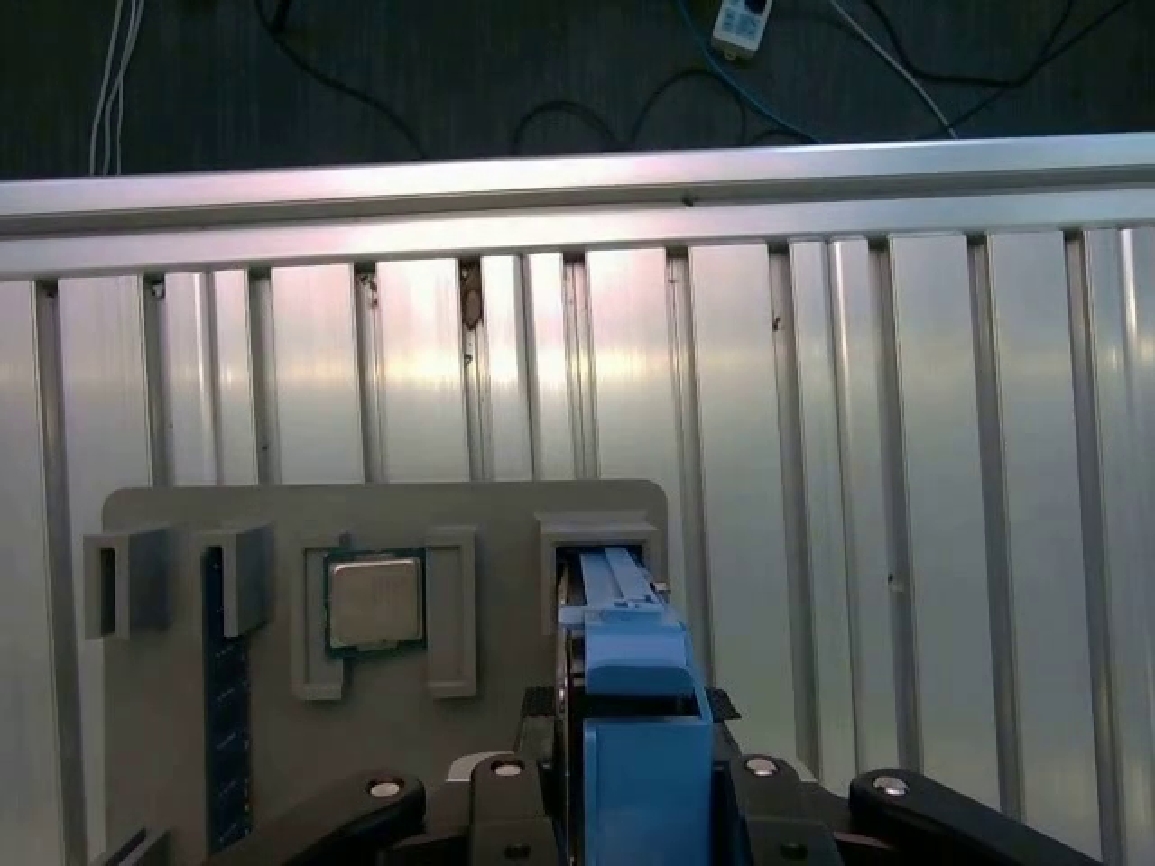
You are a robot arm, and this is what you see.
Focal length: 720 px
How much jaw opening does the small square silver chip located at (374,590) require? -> 3.2 centimetres
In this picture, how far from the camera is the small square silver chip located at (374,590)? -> 25.0 centimetres
